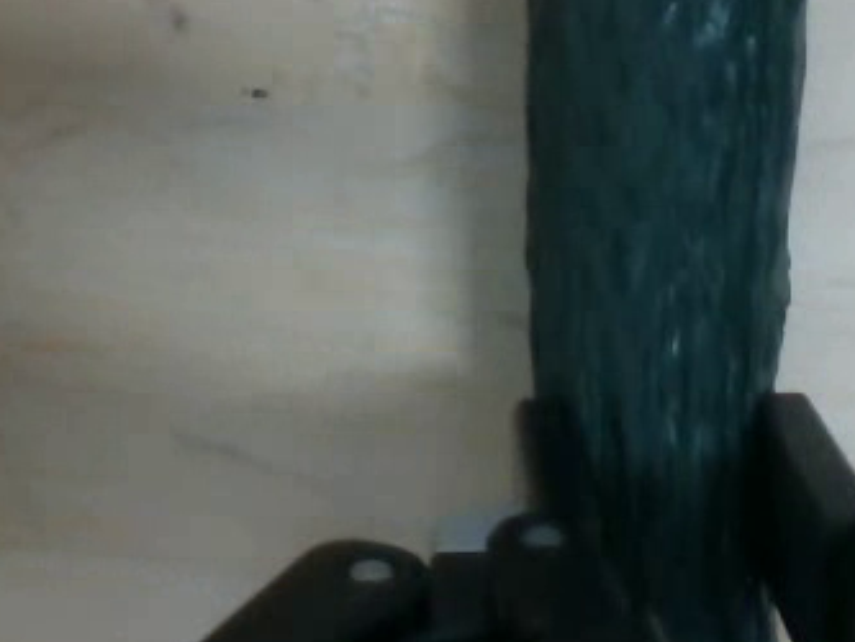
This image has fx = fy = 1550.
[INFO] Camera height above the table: 0.231m
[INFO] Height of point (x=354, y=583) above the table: 0.087m
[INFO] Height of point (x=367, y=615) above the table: 0.093m
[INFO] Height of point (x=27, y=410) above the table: 0.000m
